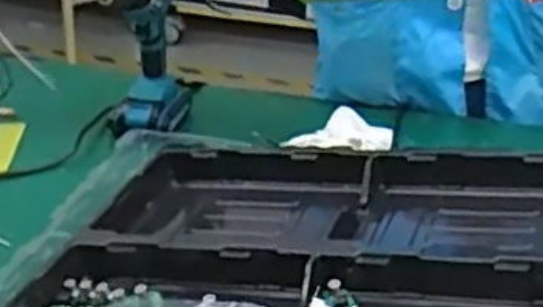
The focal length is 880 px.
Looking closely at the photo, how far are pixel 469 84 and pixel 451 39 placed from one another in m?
0.072

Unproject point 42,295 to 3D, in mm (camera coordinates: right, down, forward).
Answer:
(-185, 116, 751)

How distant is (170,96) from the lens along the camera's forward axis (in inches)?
43.46

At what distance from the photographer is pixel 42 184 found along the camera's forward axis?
101.0 cm

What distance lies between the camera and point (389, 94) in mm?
1153

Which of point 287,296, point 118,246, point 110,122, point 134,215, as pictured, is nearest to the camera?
point 287,296

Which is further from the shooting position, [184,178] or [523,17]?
[523,17]

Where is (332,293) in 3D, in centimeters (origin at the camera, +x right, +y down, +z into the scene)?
(4.7, 10.7, 67.6)

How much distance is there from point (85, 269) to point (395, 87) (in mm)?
525

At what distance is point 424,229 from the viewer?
2.515 ft

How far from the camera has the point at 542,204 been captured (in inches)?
29.60

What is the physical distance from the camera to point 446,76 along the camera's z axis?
1128mm

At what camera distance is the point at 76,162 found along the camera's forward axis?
1.051 meters

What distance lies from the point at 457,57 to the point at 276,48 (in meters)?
1.858

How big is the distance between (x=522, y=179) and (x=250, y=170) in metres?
0.270

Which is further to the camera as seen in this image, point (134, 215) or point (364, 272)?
point (134, 215)

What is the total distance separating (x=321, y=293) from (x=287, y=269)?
41mm

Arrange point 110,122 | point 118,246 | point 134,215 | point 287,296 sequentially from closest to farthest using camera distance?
point 287,296 < point 118,246 < point 134,215 < point 110,122

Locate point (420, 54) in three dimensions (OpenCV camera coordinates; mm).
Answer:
(192, -128, 1126)

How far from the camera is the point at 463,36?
3.641ft

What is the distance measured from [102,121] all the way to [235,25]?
6.237 feet

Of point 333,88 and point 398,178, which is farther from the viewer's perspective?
point 333,88

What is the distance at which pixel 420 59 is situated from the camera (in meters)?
1.127
